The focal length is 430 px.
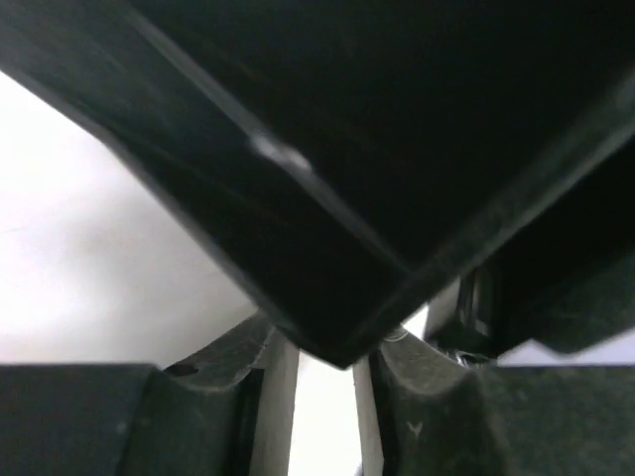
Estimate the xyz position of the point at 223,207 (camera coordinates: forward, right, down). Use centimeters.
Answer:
(6.1, -1.3, -0.4)

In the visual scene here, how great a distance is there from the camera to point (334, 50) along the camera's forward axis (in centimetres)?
4.5

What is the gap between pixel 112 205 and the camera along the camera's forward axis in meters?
0.237

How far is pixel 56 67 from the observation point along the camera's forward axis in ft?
0.202

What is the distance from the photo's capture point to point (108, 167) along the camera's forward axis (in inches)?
9.09

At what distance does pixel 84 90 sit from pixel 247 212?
0.099 feet

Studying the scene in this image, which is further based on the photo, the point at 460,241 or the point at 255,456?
the point at 255,456

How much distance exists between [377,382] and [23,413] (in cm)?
6.2

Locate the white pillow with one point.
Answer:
[17, 249]

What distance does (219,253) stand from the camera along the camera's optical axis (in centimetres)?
6.2

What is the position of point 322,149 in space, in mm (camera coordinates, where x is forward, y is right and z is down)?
(51, 1, -10)

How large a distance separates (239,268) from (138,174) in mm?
22

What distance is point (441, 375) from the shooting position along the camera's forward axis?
0.073 metres

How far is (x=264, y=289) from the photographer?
2.41 inches

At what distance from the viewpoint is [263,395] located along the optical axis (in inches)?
3.22

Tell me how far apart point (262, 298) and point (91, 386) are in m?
0.031

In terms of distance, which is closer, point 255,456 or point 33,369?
point 33,369

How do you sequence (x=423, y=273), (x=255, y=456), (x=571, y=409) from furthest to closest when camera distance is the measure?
(x=255, y=456), (x=423, y=273), (x=571, y=409)
